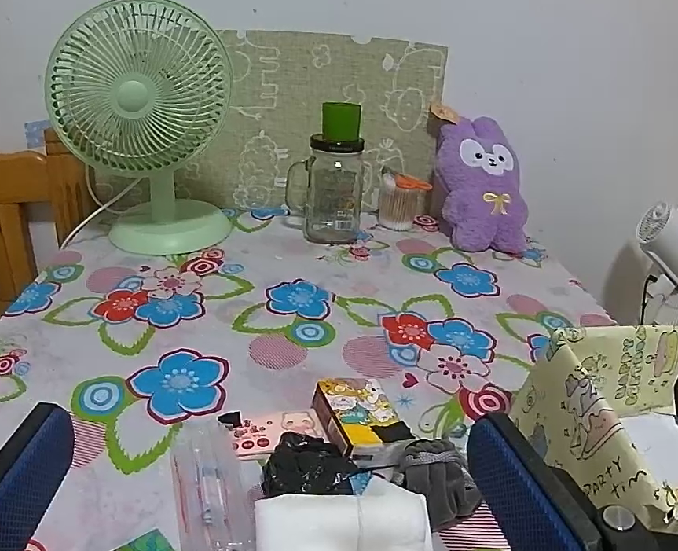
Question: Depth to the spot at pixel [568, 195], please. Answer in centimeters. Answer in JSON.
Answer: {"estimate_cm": 83.0}

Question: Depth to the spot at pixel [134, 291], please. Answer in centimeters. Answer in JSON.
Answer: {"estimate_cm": 50.5}

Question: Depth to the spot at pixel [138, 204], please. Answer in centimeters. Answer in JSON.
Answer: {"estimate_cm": 74.1}

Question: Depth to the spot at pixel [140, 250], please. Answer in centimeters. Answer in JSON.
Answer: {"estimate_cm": 59.2}

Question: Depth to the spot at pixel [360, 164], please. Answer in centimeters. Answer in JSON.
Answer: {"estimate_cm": 63.0}

